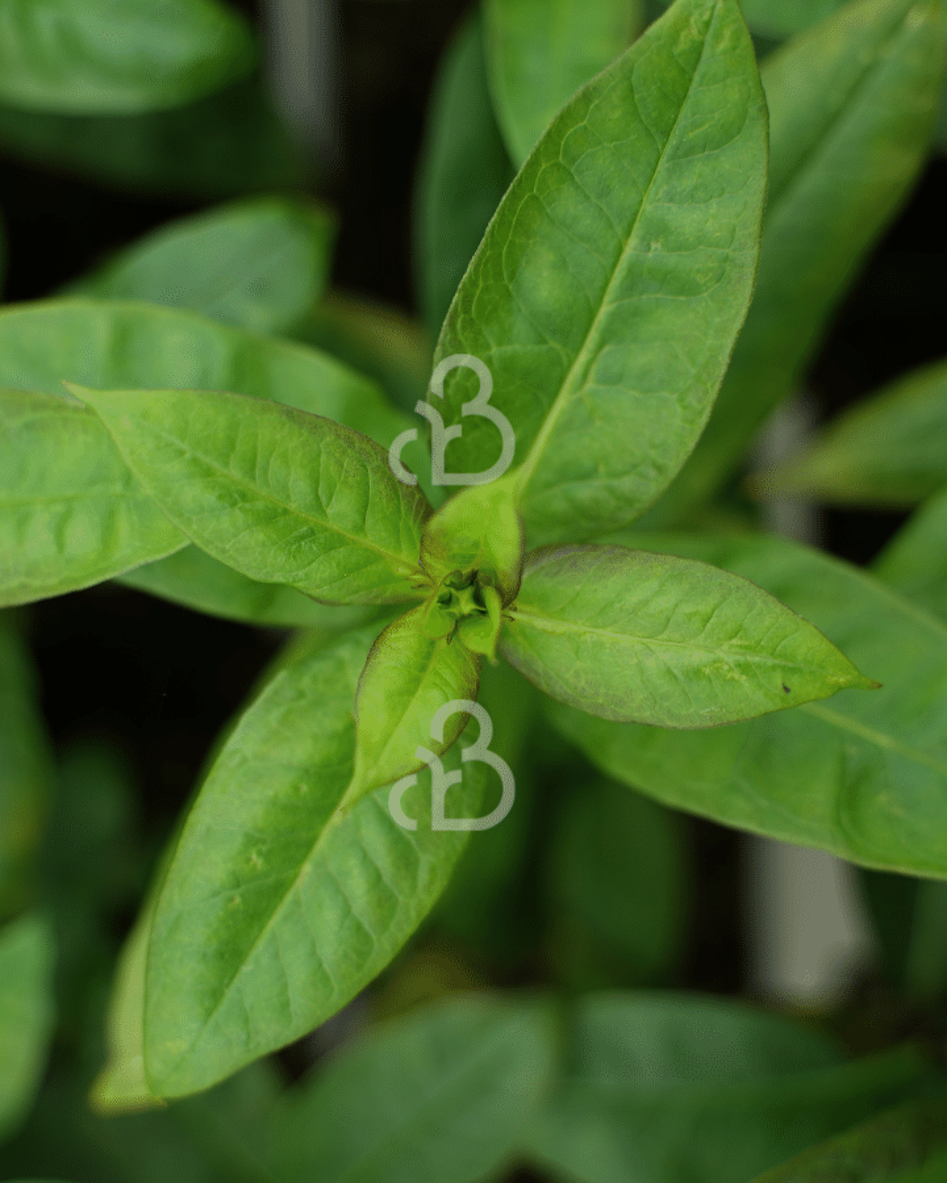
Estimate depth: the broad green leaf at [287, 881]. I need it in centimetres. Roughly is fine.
About 21 cm.
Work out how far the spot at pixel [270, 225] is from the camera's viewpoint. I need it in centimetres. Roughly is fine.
About 30 cm.
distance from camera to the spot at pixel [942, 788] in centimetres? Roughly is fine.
About 23 cm.
